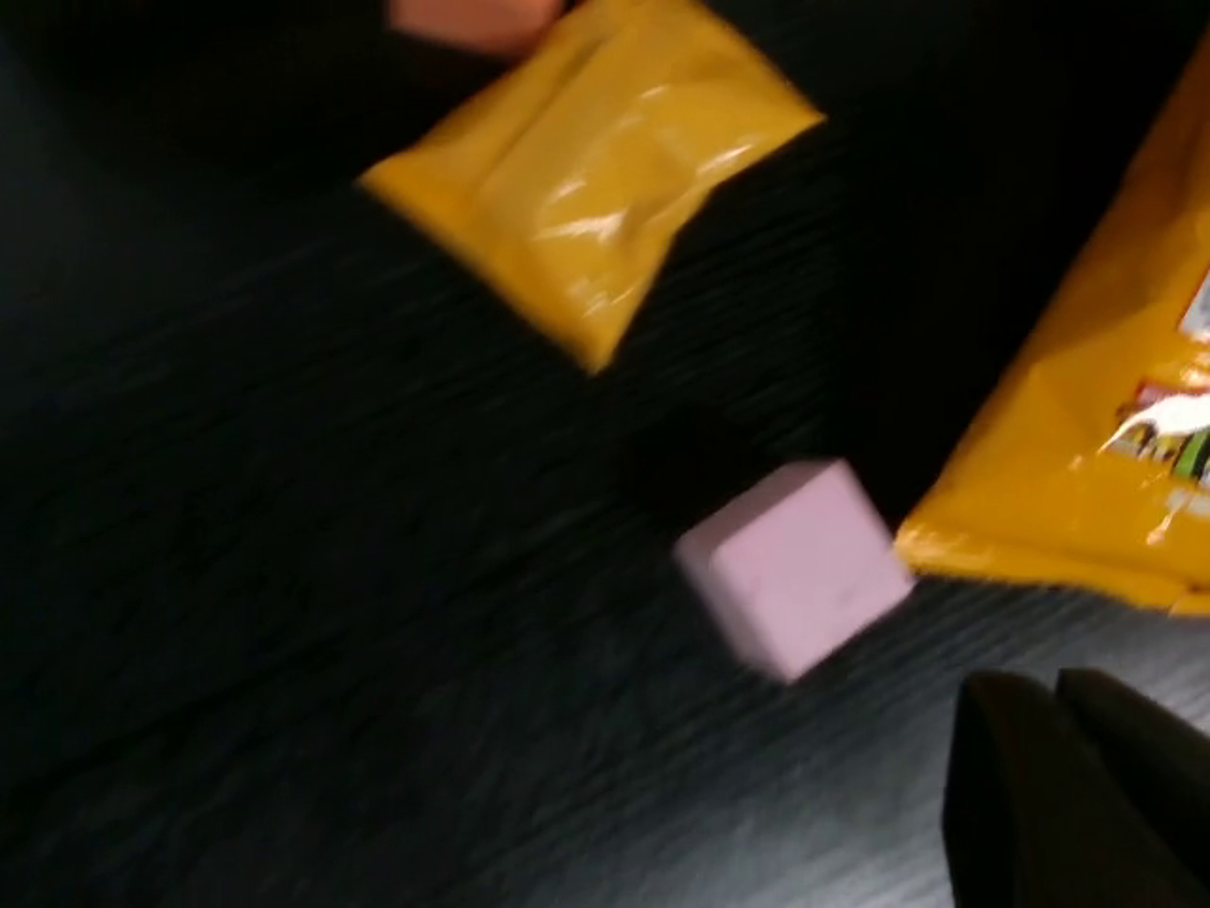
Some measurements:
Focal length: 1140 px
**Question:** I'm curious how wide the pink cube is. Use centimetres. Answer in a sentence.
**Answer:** The span of the pink cube from edge to edge is 4.9 cm.

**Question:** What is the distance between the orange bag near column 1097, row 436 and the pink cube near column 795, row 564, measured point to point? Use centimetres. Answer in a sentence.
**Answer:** Measured point to point, the orange bag and the pink cube are 8.0 cm apart.

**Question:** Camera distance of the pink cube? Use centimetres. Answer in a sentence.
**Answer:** The pink cube sits 26.0 cm from the camera.

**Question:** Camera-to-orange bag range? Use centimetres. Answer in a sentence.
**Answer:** The photo places the orange bag at a depth of 27.2 cm.

